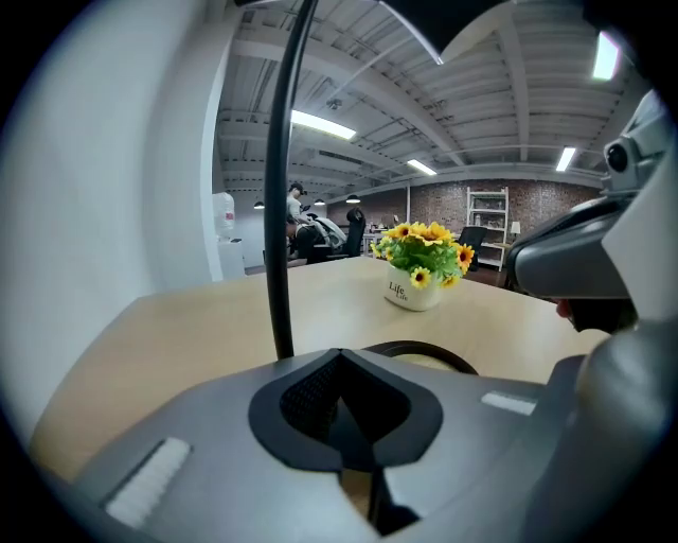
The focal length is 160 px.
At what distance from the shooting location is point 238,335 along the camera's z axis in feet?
0.710

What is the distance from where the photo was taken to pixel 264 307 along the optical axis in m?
0.312

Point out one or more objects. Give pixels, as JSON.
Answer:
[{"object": "white pot", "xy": [413, 292]}]

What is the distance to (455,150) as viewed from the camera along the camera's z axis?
2559mm

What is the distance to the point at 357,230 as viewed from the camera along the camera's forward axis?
1687mm

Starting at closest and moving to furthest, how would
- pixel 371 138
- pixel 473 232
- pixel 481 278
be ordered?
1. pixel 473 232
2. pixel 481 278
3. pixel 371 138

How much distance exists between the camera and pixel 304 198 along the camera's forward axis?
16.821 ft

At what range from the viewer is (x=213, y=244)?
2.905ft

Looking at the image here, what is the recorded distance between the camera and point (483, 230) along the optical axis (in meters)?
1.621

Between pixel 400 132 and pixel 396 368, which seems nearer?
pixel 396 368

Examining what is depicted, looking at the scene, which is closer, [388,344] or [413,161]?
[388,344]

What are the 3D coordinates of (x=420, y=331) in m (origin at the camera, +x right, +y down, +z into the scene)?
(0.127, 0.096, 0.222)

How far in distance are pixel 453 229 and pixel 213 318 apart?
209.66 inches

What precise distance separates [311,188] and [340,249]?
4201mm

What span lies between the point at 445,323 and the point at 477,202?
5.037 m

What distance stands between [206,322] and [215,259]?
871 mm

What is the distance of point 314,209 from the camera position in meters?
5.235

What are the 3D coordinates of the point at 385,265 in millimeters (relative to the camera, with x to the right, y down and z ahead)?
(196, -16, 644)
